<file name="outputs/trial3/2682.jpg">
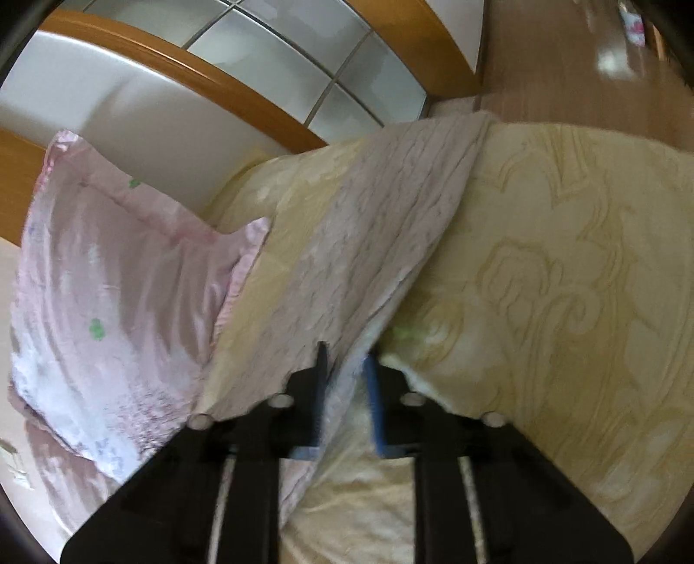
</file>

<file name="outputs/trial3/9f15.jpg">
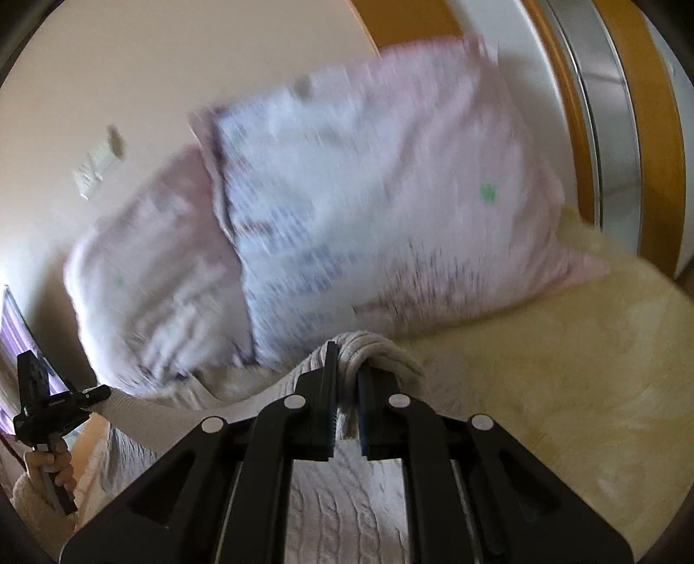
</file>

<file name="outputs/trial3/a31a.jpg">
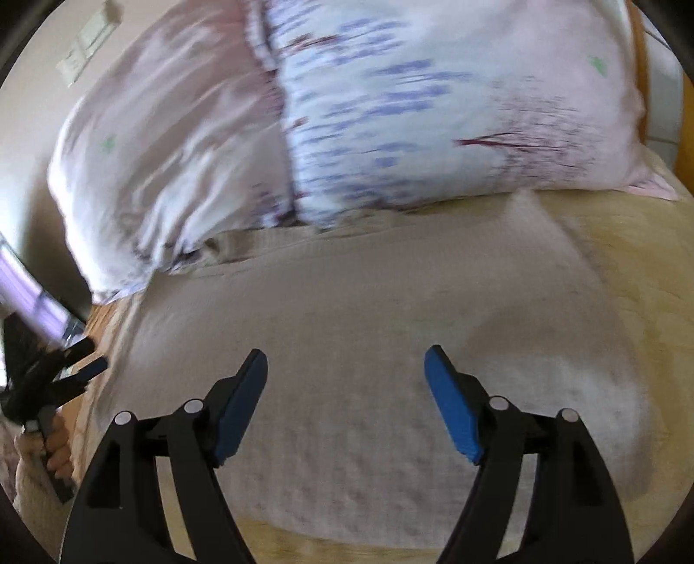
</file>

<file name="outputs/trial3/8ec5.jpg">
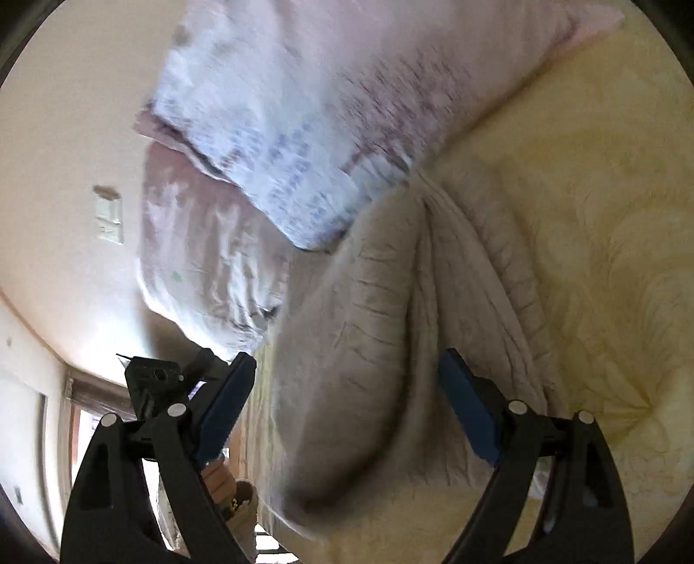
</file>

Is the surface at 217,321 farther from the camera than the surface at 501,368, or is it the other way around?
the surface at 217,321
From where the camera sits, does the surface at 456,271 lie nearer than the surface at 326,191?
yes
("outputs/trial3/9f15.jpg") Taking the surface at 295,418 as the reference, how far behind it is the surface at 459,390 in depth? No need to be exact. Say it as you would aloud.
five inches
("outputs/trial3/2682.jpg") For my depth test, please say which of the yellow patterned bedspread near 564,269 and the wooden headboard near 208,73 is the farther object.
the wooden headboard
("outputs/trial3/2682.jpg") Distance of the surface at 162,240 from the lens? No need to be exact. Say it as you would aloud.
nine inches
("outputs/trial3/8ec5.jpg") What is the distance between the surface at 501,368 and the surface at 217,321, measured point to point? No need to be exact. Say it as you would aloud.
nineteen inches
